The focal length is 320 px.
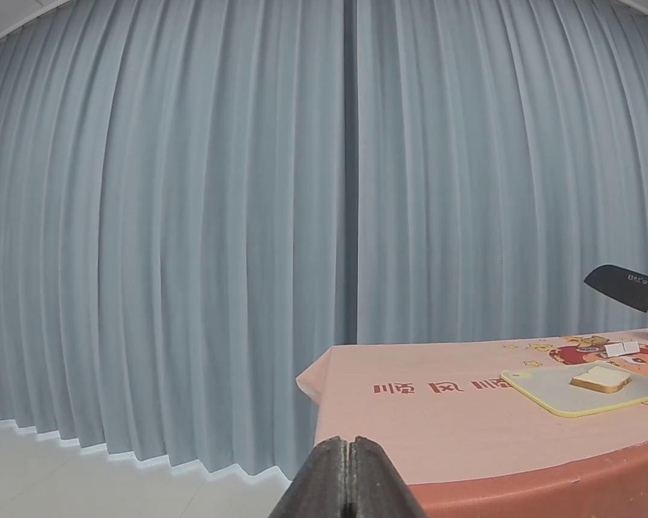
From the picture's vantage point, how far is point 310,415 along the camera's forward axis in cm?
124.7

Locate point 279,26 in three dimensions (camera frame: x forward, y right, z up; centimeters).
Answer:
(137.9, -23.0, 116.9)

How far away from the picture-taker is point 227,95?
136.9 centimetres

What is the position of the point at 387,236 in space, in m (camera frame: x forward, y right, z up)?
(1.293, 0.264, 0.095)

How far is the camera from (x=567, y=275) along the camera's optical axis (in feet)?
4.033

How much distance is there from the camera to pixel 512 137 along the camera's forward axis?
1294 millimetres

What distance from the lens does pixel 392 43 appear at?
1334 millimetres

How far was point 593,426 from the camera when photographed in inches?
10.57

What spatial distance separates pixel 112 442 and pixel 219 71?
1926 mm

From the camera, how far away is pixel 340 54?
1.324 meters

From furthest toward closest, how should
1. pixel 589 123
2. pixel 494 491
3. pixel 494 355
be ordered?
pixel 589 123 > pixel 494 355 > pixel 494 491

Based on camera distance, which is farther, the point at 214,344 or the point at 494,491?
the point at 214,344

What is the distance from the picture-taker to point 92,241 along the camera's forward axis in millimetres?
1349

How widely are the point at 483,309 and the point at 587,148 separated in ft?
3.355

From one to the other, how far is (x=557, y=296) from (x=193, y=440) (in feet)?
6.223

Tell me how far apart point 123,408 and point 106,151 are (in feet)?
4.252

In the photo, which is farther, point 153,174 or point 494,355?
point 153,174

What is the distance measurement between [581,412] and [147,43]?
220.2cm

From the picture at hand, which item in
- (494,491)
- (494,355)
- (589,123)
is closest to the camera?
(494,491)

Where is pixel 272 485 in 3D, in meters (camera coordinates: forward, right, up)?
(1.213, -0.242, -1.021)

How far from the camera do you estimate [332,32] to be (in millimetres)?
1344

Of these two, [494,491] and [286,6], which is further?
[286,6]

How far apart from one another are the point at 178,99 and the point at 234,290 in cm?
96.4
